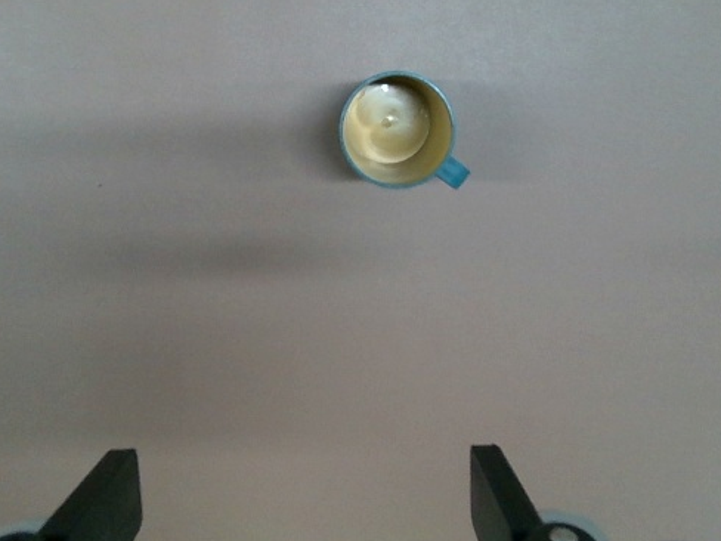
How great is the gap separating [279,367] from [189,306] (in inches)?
4.16

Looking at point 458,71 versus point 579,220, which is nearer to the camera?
point 458,71

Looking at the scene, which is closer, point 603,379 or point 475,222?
point 475,222

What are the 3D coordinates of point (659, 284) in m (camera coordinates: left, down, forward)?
(-0.281, 0.013, 0.543)

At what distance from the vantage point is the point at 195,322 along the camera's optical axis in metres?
0.550

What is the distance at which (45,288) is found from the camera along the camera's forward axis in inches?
21.13

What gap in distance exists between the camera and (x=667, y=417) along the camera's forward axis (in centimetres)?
58.9

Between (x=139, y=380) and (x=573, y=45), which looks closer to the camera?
(x=573, y=45)

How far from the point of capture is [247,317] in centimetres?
54.9

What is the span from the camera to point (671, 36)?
472 millimetres

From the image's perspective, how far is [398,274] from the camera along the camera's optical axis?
537mm

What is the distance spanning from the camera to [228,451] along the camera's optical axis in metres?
0.596

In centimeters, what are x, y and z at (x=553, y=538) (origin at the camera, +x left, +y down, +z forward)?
(-3.5, 4.9, 10.7)

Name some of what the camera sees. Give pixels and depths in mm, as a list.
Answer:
- cup [398, 130]: 493 mm

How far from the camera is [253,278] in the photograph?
53.6 centimetres

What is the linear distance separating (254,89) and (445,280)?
9.56 inches

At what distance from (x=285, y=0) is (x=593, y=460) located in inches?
21.13

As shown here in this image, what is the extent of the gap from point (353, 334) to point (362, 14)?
0.948 feet
